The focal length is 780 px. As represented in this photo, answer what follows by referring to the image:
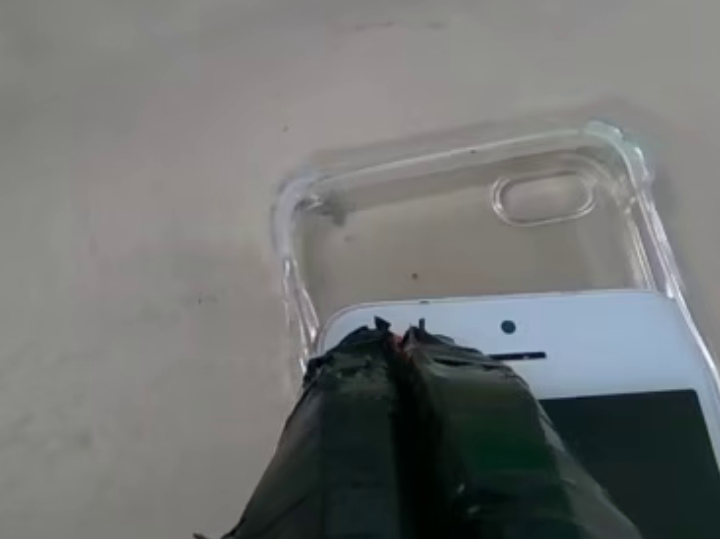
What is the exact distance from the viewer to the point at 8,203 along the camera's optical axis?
0.11m

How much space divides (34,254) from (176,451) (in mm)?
36

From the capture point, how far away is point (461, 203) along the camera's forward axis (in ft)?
0.38

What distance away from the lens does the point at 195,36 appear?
0.407ft

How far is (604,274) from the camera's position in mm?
115

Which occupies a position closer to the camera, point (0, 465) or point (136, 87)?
point (0, 465)

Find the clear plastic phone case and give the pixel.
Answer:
[479, 199]

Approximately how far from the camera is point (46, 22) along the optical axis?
0.407ft

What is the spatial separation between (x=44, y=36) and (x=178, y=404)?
2.52 inches

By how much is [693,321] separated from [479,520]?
0.209ft

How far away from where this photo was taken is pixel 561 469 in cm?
6.7

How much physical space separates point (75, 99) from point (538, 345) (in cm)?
7.8

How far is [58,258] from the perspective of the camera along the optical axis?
0.11 metres

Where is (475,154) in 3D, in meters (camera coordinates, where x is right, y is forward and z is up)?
(0.017, 0.119, 0.017)

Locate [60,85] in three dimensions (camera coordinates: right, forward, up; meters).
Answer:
(-0.047, 0.120, 0.029)

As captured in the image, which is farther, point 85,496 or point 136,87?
point 136,87

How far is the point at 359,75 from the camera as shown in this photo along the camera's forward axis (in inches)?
4.84

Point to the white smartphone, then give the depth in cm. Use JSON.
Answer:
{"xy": [593, 331], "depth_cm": 10.6}
